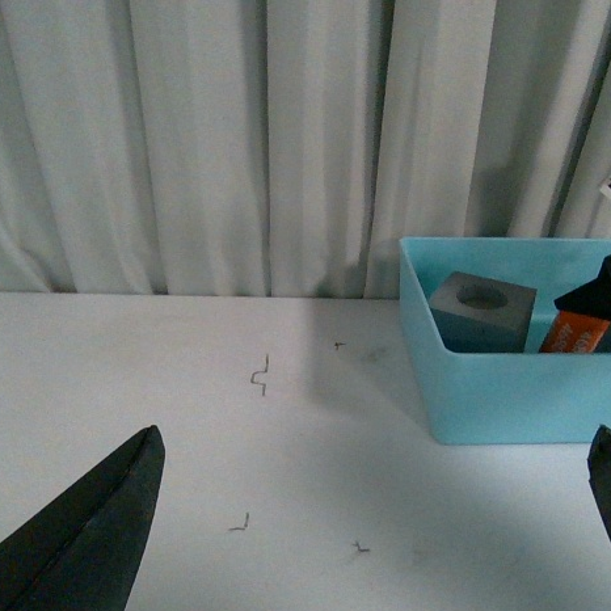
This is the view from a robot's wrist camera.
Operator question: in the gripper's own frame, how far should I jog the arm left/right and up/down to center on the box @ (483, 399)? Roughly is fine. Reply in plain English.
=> It's 13 centimetres to the right and 20 centimetres down in the gripper's frame.
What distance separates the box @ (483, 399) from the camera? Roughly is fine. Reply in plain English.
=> Maybe 43 centimetres.
